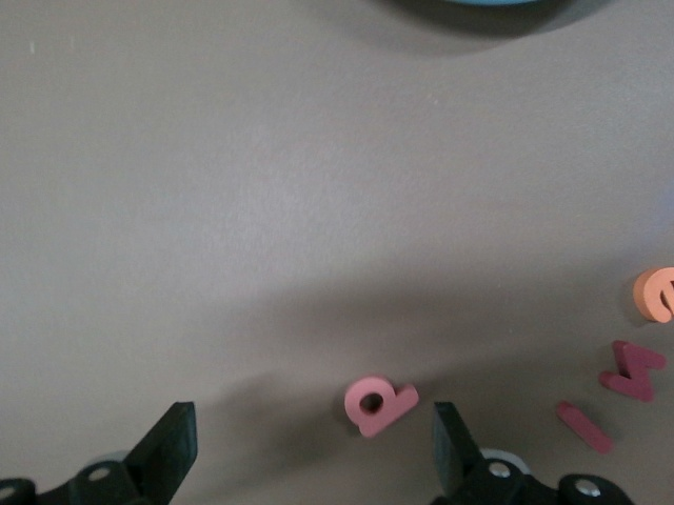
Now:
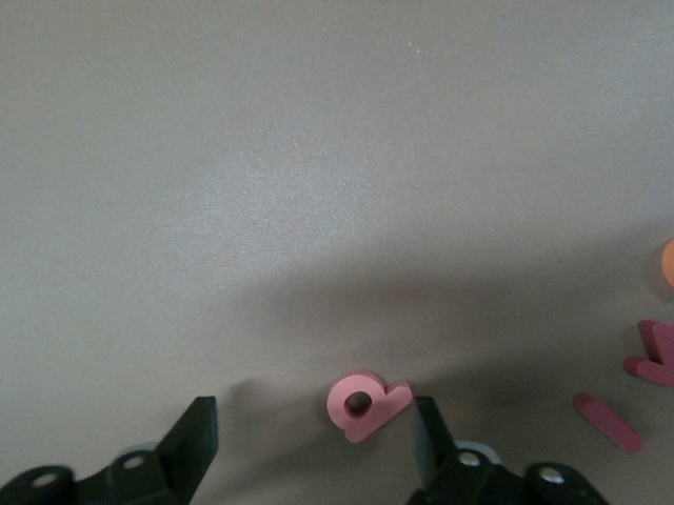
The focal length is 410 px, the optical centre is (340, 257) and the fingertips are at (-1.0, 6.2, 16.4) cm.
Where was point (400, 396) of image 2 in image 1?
[408, 397]
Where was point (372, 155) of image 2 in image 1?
[392, 188]
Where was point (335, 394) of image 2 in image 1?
[351, 394]
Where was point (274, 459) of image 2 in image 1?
[288, 449]
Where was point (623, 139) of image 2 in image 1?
[605, 186]
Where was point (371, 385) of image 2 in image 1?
[383, 387]
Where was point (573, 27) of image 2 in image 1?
[567, 90]
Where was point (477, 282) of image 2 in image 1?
[477, 302]
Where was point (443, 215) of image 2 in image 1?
[451, 242]
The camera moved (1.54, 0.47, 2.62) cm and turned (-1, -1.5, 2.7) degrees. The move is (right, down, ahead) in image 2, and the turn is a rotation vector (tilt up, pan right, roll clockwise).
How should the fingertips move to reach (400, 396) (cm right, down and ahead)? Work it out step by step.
Match in image 1: (408, 397)
Lens distortion: small
Without the rotation = (408, 397) rotated by (1, 1.5, -2.7) degrees = (425, 386)
Shift in x = 425 - 400 = 25 px
Pixels from centre = 425 - 340 = 85 px
Depth = (focal length * move right - pixels from centre * move ahead) / shift = (410 * 1.54 - 85 * 2.62) / 25 = (631.4 - 222.7) / 25 = 408.7 / 25 = 16.3 cm
Right of the camera = (x - centre x) * depth / focal length = (400 - 340) * 16.3 / 410 = 2.4 cm
Down from the camera = (y - centre y) * depth / focal length = (396 - 257) * 16.3 / 410 = 5.5 cm
Offset = (right, down, depth) - fingertips = (2.4, 5.5, 16.3) - (-1.0, 6.2, 16.4) = (3.4, -0.7, -0.1) cm
Between the fingers? maybe
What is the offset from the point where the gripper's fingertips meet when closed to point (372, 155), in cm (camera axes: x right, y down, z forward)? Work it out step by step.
Match in image 1: (392, 188)
Lens distortion: small
Without the rotation = (392, 188) rotated by (1, 1.5, -2.7) degrees = (400, 178)
Shift in x = 400 - 372 = 28 px
Pixels from centre = 400 - 340 = 60 px
Depth = (focal length * move right - pixels from centre * move ahead) / shift = (410 * 1.54 - 60 * 2.62) / 28 = (631.4 - 157.2) / 28 = 474.2 / 28 = 16.9 cm
Right of the camera = (x - centre x) * depth / focal length = (372 - 340) * 16.9 / 410 = 1.3 cm
Down from the camera = (y - centre y) * depth / focal length = (155 - 257) * 16.9 / 410 = -4.2 cm
Offset = (right, down, depth) - fingertips = (1.3, -4.2, 16.9) - (-1.0, 6.2, 16.4) = (2.3, -10.4, 0.5) cm
Between the fingers? no
